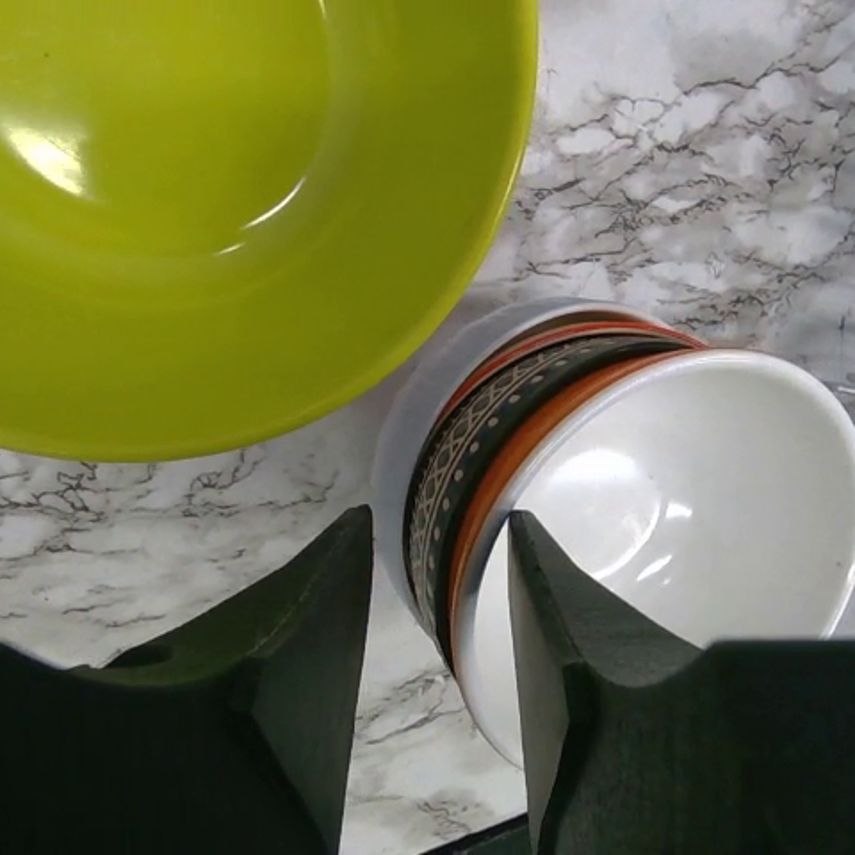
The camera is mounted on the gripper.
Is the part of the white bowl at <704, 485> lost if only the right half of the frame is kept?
No.
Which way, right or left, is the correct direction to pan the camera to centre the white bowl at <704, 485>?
Right.
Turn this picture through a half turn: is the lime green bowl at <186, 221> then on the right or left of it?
Right.
